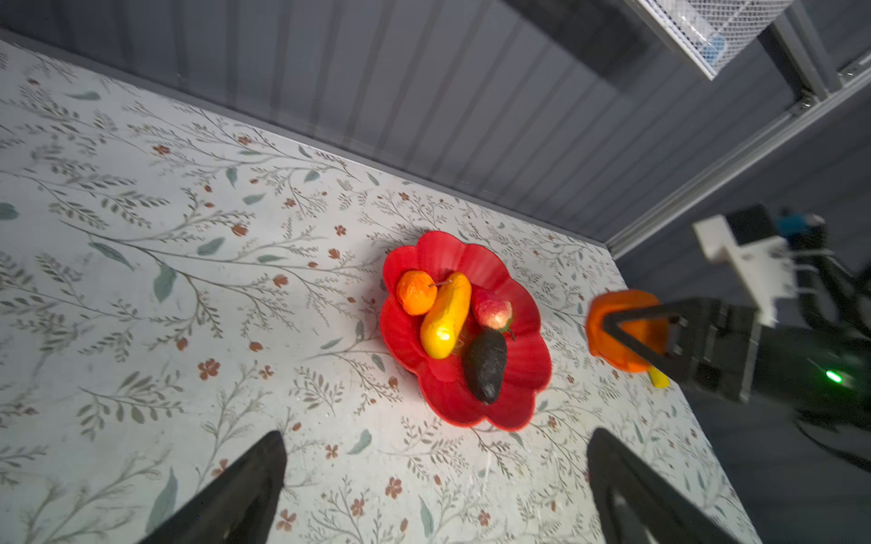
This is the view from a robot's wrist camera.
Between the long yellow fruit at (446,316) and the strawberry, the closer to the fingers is the long yellow fruit.
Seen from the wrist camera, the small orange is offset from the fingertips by 2.3 cm left.
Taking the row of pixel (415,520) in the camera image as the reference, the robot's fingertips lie above it.
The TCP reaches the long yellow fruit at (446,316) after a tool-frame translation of 1.4 cm right, 12.3 cm down and 24.2 cm forward.
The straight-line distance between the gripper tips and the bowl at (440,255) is 35.8 cm.
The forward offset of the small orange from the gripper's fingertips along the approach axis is 25.6 cm.
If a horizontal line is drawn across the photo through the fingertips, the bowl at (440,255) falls above it.
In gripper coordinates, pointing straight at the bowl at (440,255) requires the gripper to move down.
